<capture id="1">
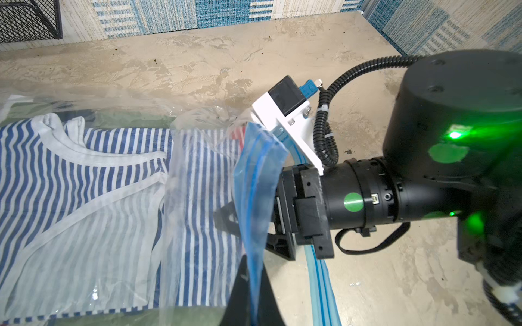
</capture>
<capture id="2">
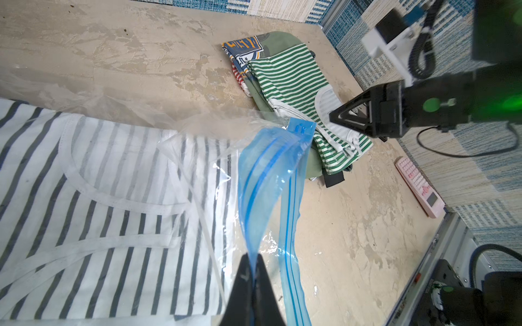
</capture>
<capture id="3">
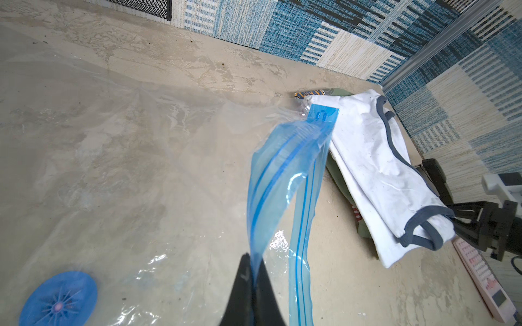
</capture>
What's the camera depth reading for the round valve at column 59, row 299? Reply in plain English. The round valve at column 59, row 299 sits about 17.1 cm away.
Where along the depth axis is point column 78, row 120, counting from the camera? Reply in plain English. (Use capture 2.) Estimated at 24.0 cm.
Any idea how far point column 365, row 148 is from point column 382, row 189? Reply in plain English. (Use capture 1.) It comes to 23.6 cm.
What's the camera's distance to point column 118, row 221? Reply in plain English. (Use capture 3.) Its depth is about 21.3 cm.
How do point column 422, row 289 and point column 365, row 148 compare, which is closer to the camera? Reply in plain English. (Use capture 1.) Point column 422, row 289, by the look of it.
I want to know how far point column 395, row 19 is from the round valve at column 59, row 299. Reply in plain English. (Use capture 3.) That's roughly 82.8 cm.
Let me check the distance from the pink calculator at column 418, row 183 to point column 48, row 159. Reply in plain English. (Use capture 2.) Around 74.2 cm.
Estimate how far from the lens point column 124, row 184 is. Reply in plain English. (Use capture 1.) It's about 23.5 cm away.
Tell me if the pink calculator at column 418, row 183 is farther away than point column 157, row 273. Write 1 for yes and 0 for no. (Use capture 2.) 1
